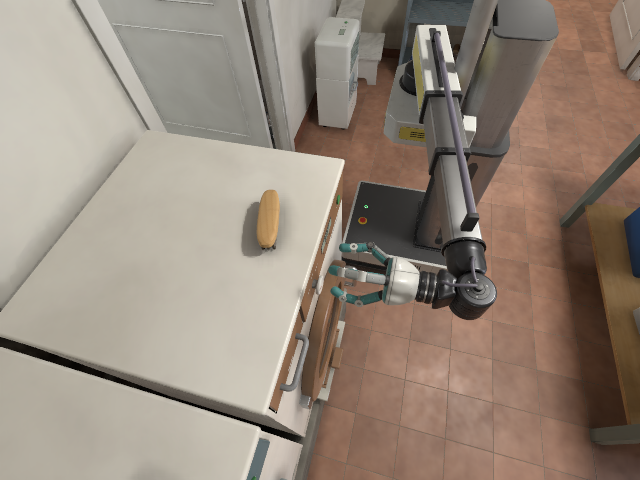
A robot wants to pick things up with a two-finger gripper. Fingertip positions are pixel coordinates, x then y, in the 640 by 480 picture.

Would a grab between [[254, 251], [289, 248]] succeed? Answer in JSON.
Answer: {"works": false, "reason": "off_balance"}

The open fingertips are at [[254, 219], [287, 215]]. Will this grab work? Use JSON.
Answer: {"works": true}

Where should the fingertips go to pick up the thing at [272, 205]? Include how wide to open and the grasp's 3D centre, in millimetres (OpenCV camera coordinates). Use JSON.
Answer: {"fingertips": [[255, 223], [284, 223]], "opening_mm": 65, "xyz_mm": [-110, -37, 739]}

